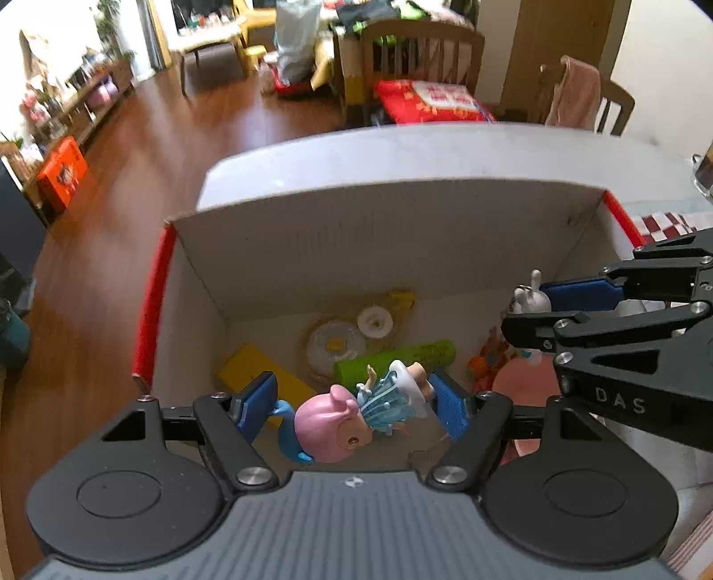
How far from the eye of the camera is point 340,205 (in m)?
0.17

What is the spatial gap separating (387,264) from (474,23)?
2.03 metres

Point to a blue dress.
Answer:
(389, 401)

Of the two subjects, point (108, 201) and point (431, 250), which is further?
point (108, 201)

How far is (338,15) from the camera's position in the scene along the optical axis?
1602 mm

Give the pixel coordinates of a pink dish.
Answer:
[526, 383]

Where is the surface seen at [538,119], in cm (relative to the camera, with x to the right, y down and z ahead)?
(56.0, -53.7, 78.7)

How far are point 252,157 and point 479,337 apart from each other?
0.32m

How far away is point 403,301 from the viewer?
0.23 metres

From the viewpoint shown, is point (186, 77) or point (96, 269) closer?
point (96, 269)

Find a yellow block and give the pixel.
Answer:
(253, 370)

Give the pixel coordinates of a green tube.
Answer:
(401, 354)

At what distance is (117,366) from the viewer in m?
0.98

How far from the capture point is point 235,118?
6.206 ft

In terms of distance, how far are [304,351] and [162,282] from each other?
10.8 centimetres

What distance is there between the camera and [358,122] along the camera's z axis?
67.98 inches

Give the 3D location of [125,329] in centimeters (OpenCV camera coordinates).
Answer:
(-86.9, 11.6, 106.4)

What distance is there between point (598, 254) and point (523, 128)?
324 mm

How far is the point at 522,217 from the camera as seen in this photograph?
0.19 meters

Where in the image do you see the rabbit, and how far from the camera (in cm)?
(527, 299), 16.1 cm

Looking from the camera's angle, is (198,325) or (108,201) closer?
(198,325)

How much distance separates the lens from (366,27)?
79.2 cm

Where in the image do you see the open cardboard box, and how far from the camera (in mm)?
[383,249], 200 mm
